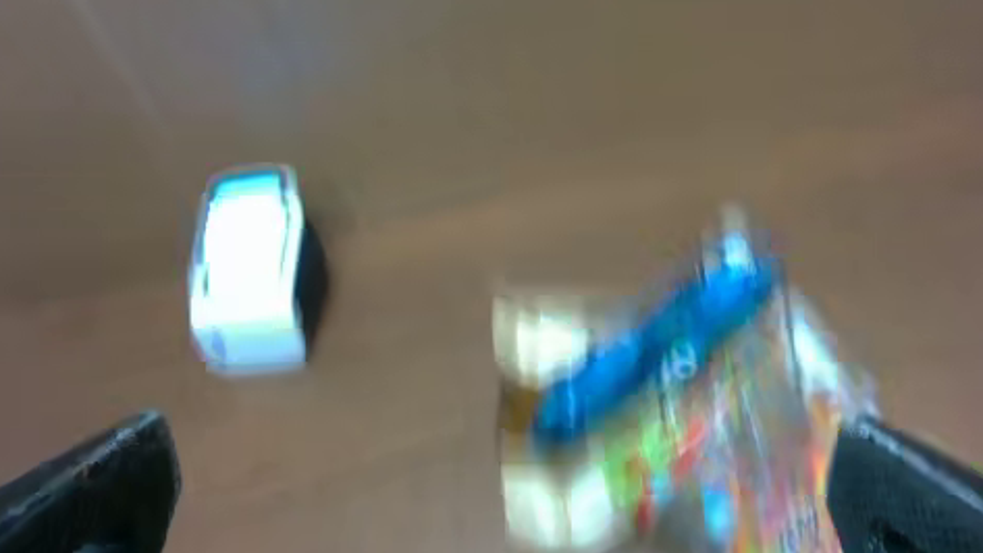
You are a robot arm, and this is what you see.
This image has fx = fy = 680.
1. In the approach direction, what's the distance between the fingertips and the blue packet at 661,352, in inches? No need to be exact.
10in
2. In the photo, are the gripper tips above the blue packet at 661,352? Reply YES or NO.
NO
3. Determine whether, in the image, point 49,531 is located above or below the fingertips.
below
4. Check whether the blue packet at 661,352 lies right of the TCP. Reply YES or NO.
YES
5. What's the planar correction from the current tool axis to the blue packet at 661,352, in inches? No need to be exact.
right: 4in and down: 7in
